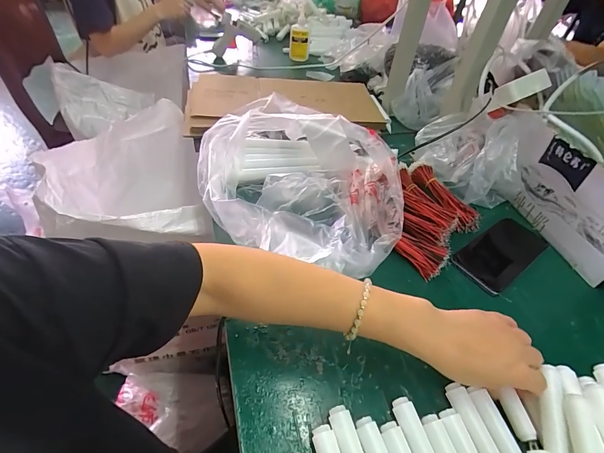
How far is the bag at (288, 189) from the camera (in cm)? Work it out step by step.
Opposite edges: (199, 152), (402, 211)
True span: about 29.3 cm
Apparent span = sqrt((402 - 199)^2 + (211 - 152)^2) = 211 px
Focal length: about 330 px
Depth = focal length * true span / apparent span = 330 * 29.3 / 211 = 45.8 cm
